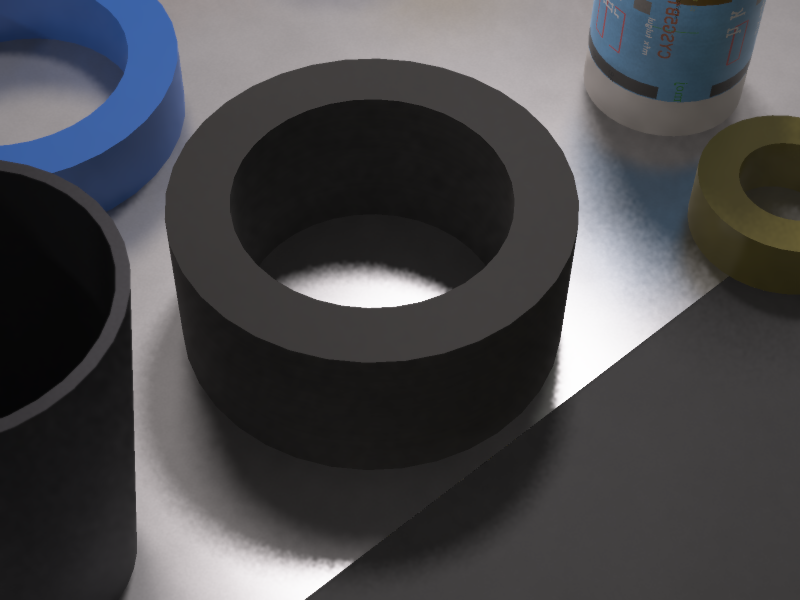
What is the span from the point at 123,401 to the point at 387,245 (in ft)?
0.492

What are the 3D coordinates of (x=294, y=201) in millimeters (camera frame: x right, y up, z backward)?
(-31, 29, -443)

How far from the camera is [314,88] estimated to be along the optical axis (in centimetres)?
42.5

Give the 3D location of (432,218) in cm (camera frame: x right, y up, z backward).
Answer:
(1.0, 2.5, -45.5)

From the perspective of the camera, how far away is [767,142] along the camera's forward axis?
45.5cm

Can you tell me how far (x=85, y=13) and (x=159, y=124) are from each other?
0.061 m

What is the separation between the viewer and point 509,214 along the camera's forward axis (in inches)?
16.17

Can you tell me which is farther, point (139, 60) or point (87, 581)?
point (139, 60)

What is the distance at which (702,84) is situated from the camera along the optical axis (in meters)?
0.467

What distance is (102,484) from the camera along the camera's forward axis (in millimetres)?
326

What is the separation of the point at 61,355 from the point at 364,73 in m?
0.126

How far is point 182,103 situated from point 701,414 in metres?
0.192

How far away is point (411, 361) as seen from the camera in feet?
1.198

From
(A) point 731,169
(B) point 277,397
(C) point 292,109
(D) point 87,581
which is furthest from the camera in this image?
(A) point 731,169

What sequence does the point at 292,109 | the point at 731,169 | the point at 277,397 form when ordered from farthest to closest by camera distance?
the point at 731,169 > the point at 292,109 > the point at 277,397

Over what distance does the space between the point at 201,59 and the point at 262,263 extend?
9.4cm

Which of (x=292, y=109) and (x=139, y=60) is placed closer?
(x=292, y=109)

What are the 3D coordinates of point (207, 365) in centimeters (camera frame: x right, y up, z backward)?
(-5.2, -1.8, -40.1)

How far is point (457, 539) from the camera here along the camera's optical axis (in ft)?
1.274

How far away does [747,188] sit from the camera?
467mm

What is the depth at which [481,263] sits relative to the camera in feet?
1.469

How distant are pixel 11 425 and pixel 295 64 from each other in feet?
0.810
